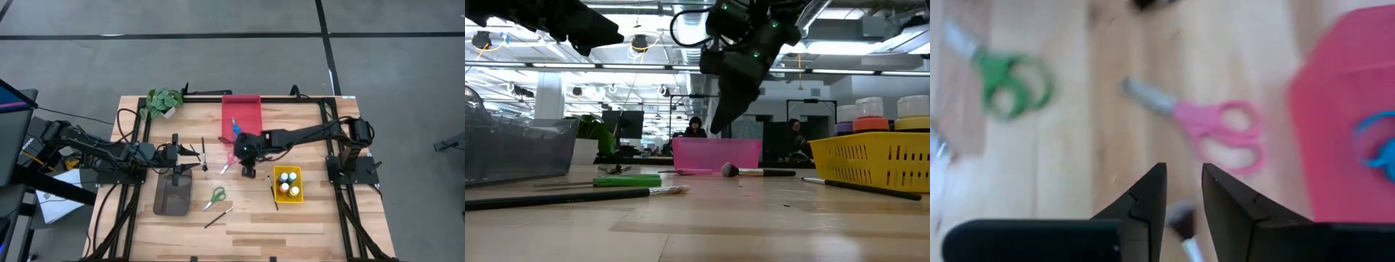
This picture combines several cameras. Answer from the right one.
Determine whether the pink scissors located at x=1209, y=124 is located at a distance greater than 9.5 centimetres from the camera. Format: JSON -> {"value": true}
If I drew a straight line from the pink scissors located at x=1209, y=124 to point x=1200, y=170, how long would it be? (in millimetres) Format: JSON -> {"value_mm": 36}
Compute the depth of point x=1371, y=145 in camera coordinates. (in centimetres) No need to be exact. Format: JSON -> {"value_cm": 18}
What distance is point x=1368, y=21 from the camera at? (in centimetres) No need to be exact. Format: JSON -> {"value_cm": 13}
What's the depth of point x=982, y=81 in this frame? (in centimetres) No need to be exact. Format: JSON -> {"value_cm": 20}
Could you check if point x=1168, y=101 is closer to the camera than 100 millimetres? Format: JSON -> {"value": false}
